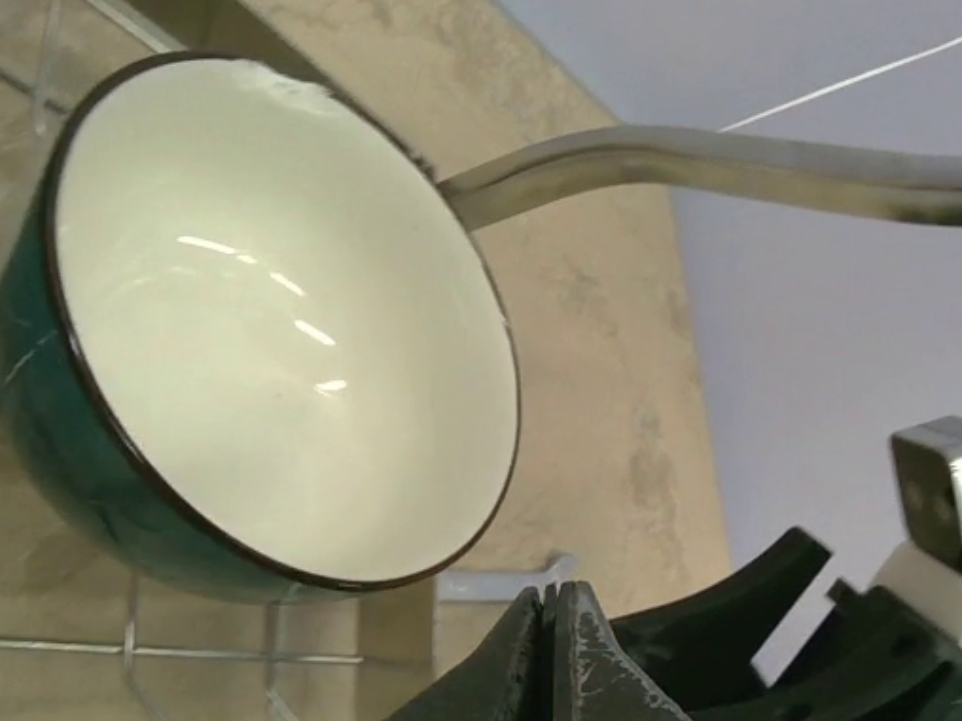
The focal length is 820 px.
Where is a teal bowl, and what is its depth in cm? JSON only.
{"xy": [302, 303], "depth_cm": 20.3}
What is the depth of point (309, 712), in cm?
28.2
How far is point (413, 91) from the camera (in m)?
0.410
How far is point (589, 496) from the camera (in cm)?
50.3
